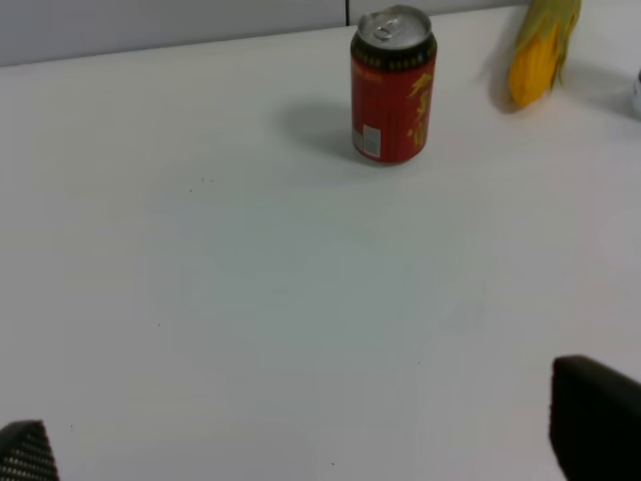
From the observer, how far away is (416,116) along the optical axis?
46.9 cm

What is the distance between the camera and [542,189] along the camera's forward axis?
0.484 metres

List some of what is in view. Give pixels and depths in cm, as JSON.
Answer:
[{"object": "red can", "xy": [392, 85], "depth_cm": 43.8}]

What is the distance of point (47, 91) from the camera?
580mm

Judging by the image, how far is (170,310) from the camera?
42.3cm

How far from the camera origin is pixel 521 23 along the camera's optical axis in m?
0.630

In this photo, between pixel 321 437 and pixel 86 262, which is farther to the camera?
pixel 86 262

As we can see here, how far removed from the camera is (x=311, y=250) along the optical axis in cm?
45.3

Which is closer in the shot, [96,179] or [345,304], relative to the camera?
[345,304]

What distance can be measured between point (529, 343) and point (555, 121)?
0.754 ft

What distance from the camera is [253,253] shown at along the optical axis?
1.484ft

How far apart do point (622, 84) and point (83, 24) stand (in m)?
0.513

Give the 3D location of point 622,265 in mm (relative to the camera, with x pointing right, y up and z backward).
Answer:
(209, -15, -433)

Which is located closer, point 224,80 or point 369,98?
point 369,98

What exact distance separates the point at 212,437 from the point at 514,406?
0.182m

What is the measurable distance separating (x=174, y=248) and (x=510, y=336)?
0.814ft

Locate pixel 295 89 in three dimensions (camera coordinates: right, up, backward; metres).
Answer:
(-0.028, 0.145, -0.574)

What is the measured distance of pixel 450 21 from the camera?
2.091ft
